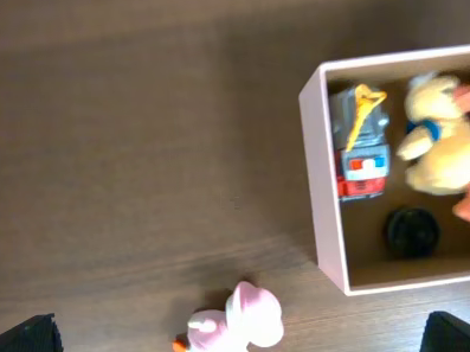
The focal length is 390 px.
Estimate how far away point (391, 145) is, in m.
0.404
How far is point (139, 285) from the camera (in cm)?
41.2
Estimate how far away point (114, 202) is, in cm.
41.0
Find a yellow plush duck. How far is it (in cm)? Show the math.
Pixel: (446, 140)
Opposite edges: (438, 76), (459, 216)
Apparent size = √((459 - 438)² + (216 - 76)²) = 142 px
Real size ≈ 13.2 cm
Depth = focal length × real size / apparent size = 390 × 13.2 / 142 = 36.3 cm
